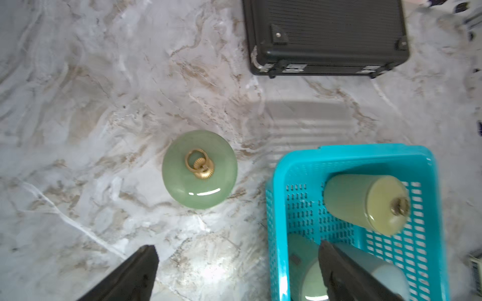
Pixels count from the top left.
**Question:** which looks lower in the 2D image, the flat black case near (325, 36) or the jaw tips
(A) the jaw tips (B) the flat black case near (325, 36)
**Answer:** A

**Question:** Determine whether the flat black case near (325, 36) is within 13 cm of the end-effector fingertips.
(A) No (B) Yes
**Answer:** A

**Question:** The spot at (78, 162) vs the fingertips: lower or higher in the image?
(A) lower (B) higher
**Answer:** B

